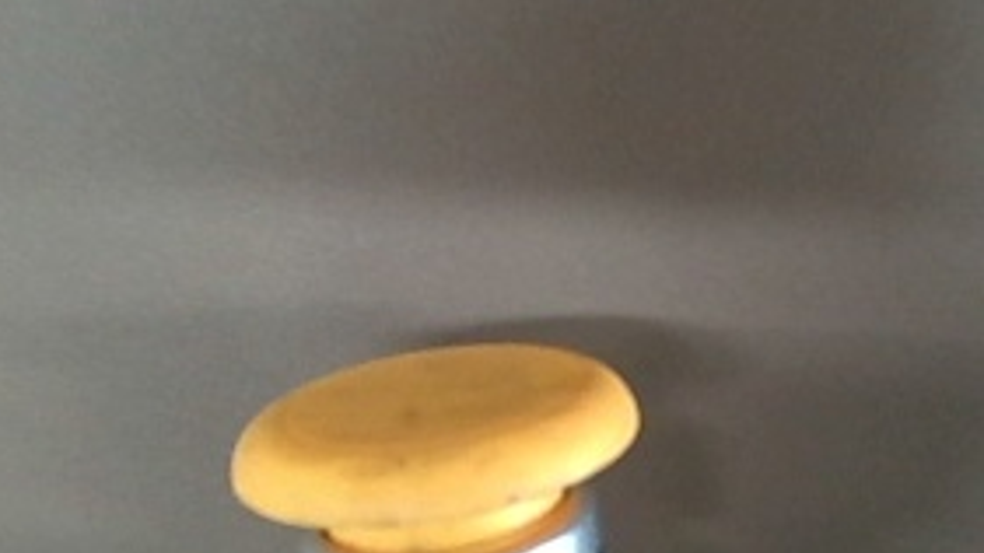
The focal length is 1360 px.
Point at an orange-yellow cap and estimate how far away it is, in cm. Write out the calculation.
Location: (428, 460)
Edge pixels: (238, 499), (636, 419)
Span in the image = √((636 − 238)² + (499 − 419)²) = 406 px
Physical span ≈ 4.0 cm
Depth = focal length × physical span ÷ span in the image = 1360 × 4.0 ÷ 406 = 13.4 cm
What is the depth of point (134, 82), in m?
0.15
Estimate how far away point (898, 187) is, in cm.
15.2
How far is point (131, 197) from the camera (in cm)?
15.9
